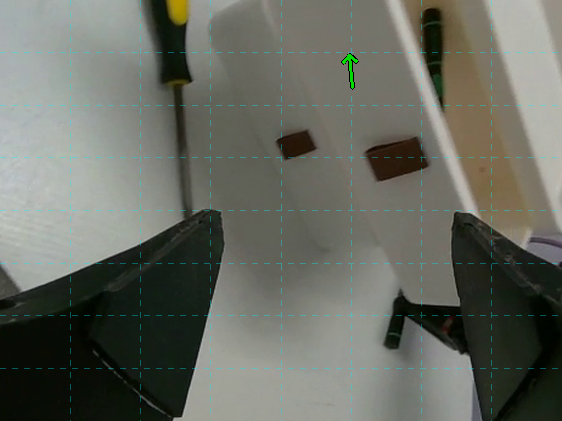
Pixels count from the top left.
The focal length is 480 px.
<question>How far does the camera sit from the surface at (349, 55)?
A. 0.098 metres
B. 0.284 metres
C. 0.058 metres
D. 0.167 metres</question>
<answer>B</answer>
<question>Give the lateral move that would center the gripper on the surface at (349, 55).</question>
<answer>Right: 0.003 metres.</answer>
